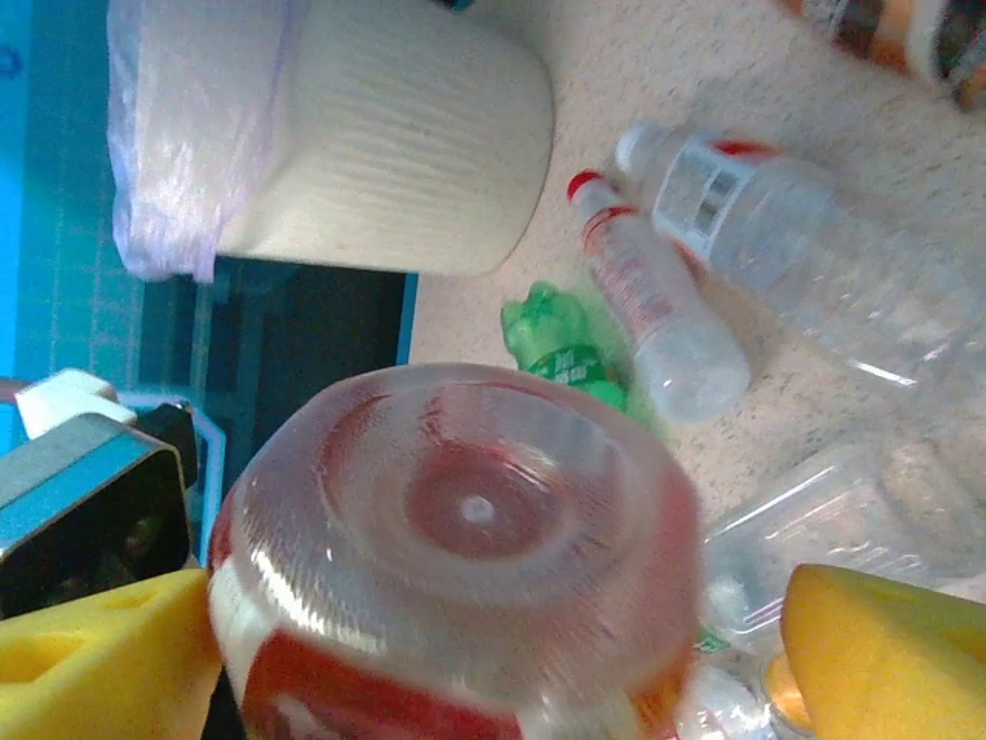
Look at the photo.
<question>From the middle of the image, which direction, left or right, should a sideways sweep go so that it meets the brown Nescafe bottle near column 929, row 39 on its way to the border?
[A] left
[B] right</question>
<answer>B</answer>
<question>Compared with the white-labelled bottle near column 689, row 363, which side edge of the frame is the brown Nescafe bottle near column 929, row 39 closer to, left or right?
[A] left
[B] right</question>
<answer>B</answer>
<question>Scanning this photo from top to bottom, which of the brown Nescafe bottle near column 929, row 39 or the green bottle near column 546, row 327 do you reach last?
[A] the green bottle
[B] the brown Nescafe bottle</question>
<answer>A</answer>
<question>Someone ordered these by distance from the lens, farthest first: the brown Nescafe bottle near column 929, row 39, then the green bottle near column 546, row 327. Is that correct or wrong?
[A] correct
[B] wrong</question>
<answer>B</answer>
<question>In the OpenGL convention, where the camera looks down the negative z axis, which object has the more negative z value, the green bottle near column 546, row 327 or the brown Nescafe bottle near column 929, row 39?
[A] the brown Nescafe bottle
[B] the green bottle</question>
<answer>B</answer>
